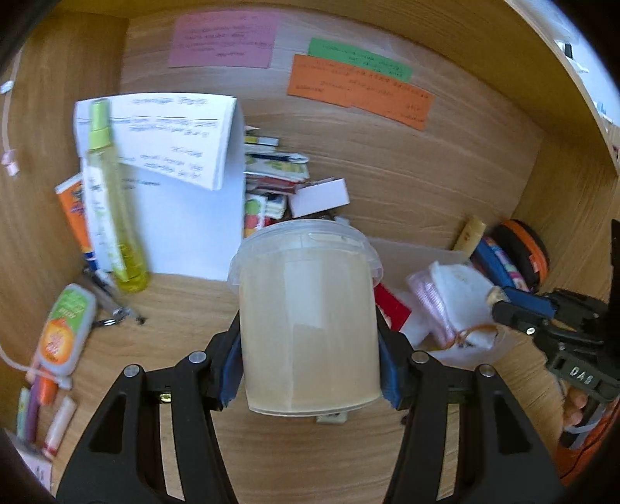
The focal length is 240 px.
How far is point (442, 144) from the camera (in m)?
0.317
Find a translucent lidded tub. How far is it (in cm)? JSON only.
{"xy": [308, 314], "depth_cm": 7.3}
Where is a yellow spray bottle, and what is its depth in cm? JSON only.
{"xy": [112, 202], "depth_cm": 16.9}
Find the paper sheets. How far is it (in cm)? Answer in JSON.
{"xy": [186, 202], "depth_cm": 21.7}
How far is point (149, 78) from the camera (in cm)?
21.2
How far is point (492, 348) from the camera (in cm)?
17.3
